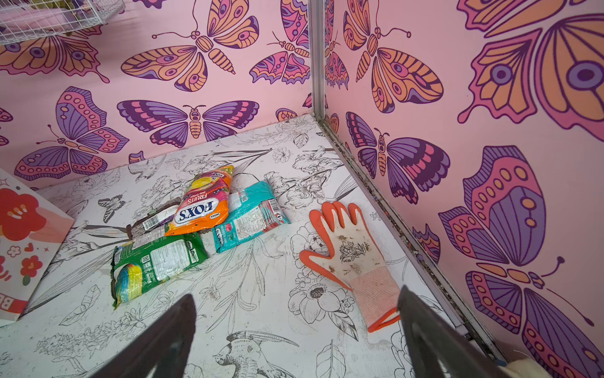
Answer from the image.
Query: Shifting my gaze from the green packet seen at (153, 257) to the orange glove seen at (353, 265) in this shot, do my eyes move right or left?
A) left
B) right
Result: B) right
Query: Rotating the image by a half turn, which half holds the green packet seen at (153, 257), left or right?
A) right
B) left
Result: A) right
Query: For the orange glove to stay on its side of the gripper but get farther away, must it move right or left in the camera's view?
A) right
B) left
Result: A) right
